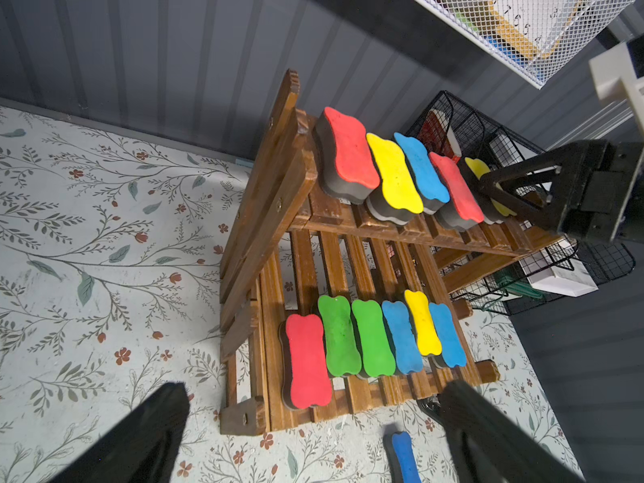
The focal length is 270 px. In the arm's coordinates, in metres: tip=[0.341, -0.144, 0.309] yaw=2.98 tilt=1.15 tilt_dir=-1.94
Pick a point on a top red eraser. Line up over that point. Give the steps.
Top red eraser: at (465, 203)
Going straight down, the gripper lands at: (207, 436)
Offset right in the image ≈ 0.143 m
Offset up in the image ≈ 0.143 m
Image right, in the arm's axes = (cos(yaw), sin(yaw)) = (cos(2.98), sin(2.98)) = (-0.987, 0.161)
Image up, in the arm's axes = (-sin(yaw), cos(yaw)) = (-0.161, -0.987)
Move = offset right × image right + offset up × image up = 0.143 × (-0.987, 0.161) + 0.143 × (-0.161, -0.987) = (-0.164, -0.118) m
Goal = tip + move = (0.341, -0.144) + (-0.164, -0.118) = (0.177, -0.262) m
Distance to move = √((-0.164)² + (-0.118)²) = 0.202 m
Already lined up (within 0.02 m)? 0.202 ≥ 0.02, so no
